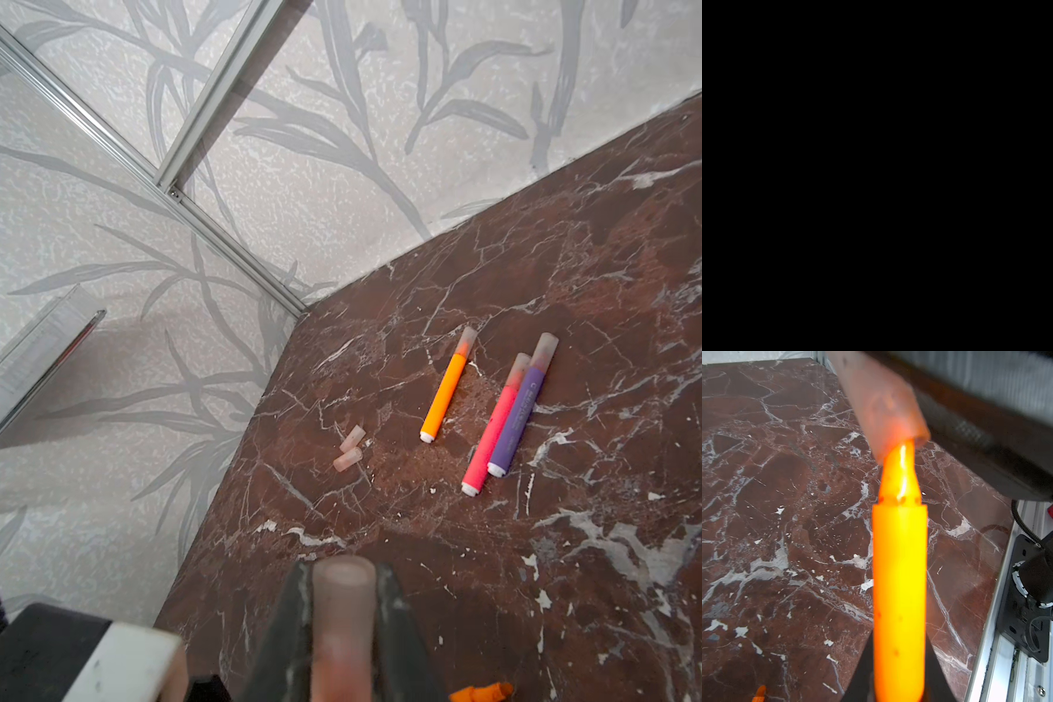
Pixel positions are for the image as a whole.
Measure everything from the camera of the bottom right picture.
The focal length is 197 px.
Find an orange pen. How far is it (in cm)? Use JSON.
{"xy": [900, 578], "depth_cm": 5.0}
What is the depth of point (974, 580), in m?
0.302
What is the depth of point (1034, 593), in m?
0.287
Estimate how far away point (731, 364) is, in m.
0.449
